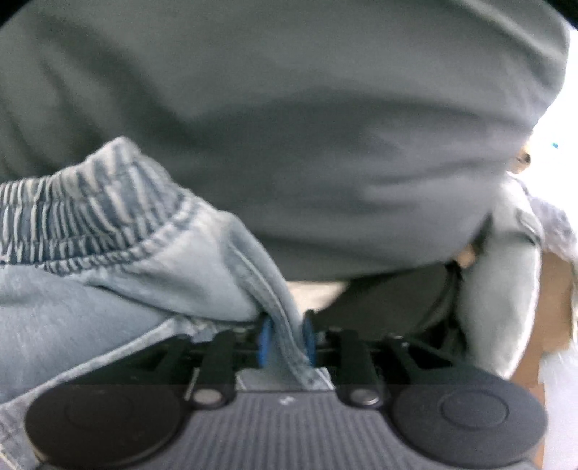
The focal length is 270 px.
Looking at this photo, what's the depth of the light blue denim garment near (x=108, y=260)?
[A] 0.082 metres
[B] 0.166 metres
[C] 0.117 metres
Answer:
[C] 0.117 metres
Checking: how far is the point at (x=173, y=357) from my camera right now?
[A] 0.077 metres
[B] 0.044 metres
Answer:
[A] 0.077 metres
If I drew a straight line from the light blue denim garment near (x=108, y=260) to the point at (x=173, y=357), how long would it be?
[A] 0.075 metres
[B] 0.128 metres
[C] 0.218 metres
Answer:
[A] 0.075 metres
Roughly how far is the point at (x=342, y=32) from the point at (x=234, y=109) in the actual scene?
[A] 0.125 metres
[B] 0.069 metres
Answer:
[B] 0.069 metres
